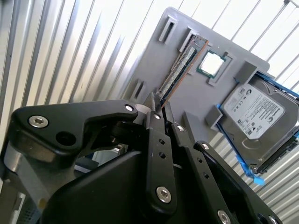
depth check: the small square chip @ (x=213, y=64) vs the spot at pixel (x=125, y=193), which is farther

The small square chip @ (x=213, y=64).

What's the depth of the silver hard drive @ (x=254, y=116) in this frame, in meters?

0.267 meters.

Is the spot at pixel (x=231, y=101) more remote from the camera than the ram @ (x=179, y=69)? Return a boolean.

True

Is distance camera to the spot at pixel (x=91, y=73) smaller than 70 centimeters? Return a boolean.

True

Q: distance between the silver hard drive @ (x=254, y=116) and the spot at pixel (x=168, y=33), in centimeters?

18.1 centimeters.

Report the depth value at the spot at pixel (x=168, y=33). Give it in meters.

0.291 meters.

